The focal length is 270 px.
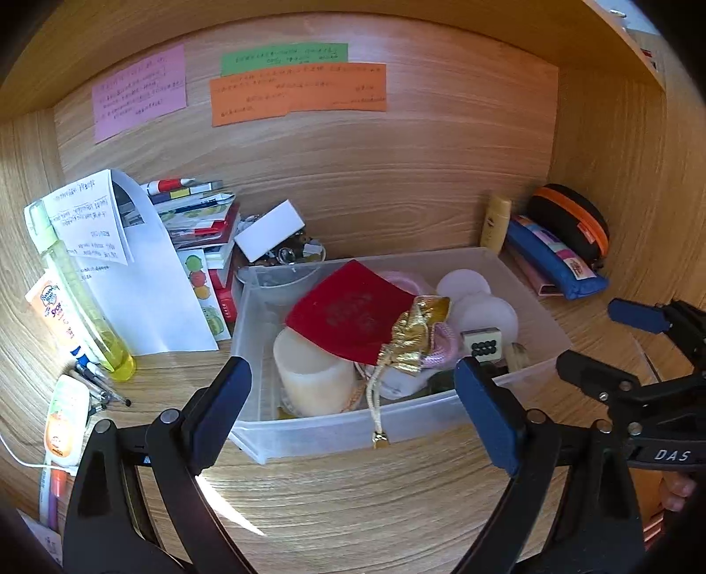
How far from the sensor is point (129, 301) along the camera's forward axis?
0.705 ft

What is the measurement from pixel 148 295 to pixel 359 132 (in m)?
0.297

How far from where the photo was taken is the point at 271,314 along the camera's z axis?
0.830 feet

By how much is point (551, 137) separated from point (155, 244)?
0.585 m

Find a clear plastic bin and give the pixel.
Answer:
(397, 426)

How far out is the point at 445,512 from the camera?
0.417ft

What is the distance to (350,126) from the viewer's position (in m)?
0.281

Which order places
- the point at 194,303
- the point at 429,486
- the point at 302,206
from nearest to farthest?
1. the point at 429,486
2. the point at 194,303
3. the point at 302,206

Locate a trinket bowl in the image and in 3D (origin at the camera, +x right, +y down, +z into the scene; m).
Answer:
[300, 254], at (-0.052, -0.034, 0.281)

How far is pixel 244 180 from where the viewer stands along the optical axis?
0.962 ft

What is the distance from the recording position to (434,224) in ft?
1.251

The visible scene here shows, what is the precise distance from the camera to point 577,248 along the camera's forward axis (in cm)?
27.8

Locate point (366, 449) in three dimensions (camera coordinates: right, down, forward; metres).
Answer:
(0.011, 0.116, 0.170)

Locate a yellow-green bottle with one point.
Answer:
[75, 287]

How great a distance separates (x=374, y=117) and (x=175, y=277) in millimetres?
282

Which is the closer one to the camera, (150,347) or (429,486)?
(429,486)

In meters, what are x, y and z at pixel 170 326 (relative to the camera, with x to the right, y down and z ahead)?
(-0.189, 0.041, 0.239)

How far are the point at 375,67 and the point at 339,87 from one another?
5.1 cm

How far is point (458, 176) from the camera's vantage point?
34.8 cm

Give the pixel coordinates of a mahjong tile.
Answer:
(482, 342)

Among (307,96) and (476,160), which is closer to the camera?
(307,96)

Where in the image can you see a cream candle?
[313,371]
